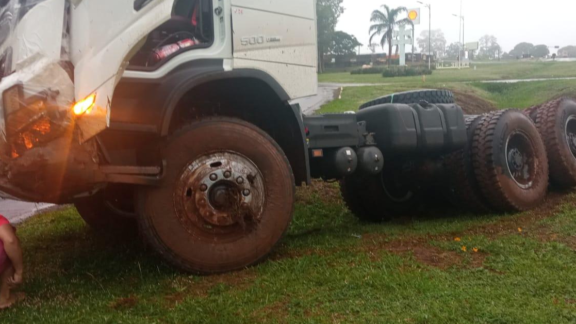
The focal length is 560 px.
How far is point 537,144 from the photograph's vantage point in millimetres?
6356

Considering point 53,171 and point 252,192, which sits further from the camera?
point 252,192

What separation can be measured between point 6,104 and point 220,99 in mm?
1553

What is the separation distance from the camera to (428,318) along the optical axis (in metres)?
3.26

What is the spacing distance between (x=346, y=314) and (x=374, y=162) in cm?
213

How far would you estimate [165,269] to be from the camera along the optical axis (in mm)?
4178

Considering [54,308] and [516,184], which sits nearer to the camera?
[54,308]

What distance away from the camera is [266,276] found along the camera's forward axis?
4.04 m

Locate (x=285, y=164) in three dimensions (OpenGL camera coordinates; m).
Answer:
(-0.02, -0.02, -4.34)

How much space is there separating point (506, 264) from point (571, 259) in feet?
1.73

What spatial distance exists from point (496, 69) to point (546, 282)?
4384 cm

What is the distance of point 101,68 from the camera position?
3.56 meters

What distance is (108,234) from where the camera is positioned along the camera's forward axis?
18.9 feet

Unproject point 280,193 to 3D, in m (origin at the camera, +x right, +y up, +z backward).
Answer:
(-0.06, -0.24, -4.30)

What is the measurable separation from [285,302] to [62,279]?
182cm

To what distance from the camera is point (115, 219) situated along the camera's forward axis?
18.8ft

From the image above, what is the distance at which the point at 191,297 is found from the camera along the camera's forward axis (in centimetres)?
368

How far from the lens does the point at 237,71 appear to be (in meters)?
4.12

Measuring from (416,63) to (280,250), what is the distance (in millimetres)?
56496

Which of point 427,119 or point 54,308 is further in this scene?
point 427,119

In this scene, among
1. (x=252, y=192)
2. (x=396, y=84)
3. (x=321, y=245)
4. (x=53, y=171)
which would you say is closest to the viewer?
(x=53, y=171)

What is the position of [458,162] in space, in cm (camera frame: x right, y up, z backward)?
(185, 0, -603)

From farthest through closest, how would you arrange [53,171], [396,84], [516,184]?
[396,84] → [516,184] → [53,171]
